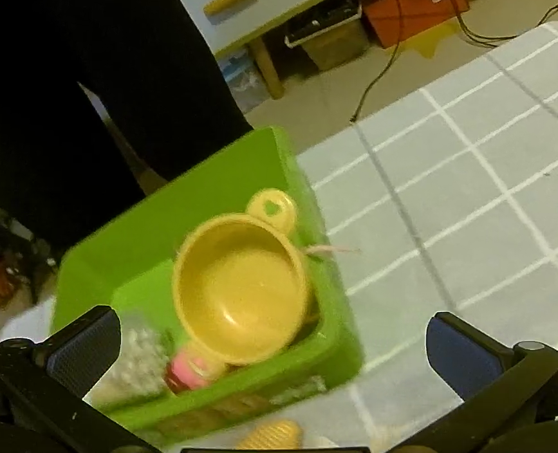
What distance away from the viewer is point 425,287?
0.29 m

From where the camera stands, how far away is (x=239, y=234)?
26.5cm

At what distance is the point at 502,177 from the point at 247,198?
0.692ft

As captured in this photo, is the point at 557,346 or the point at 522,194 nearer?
the point at 557,346

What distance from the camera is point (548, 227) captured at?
26.5cm

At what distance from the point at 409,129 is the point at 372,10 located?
0.67 metres

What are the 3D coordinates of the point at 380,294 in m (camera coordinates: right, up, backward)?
(0.066, -0.045, -0.307)

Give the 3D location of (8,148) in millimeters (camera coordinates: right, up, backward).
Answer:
(-369, 103, -575)

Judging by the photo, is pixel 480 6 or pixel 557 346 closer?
pixel 557 346

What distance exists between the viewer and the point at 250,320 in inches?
10.65

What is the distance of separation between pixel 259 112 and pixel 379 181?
32.02 inches

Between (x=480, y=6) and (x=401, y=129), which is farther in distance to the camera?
(x=480, y=6)

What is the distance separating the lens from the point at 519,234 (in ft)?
0.90

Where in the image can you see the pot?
(242, 286)

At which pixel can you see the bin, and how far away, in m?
(149, 234), 0.425 m

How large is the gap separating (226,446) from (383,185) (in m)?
0.22

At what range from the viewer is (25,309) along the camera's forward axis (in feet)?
3.92

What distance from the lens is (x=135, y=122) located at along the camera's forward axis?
64.4 centimetres

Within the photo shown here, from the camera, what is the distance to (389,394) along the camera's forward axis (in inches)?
10.21
